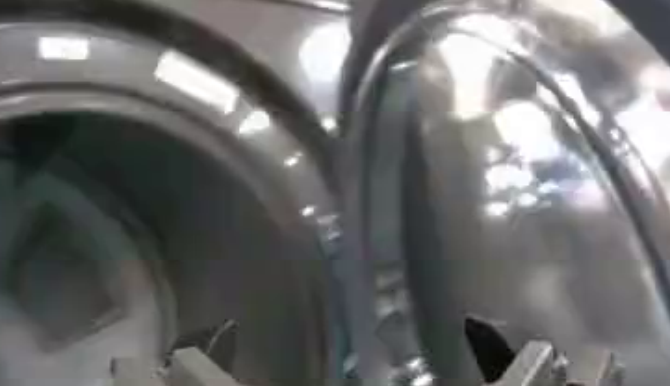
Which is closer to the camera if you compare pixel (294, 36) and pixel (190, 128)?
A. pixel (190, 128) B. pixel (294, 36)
A.
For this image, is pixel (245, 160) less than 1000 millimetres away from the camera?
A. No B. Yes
B.
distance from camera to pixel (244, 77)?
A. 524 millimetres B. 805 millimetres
A.
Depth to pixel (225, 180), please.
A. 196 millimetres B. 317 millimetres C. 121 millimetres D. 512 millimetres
D.
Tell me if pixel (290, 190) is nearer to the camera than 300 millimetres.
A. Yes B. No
B.
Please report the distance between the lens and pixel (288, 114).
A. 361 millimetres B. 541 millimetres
B.
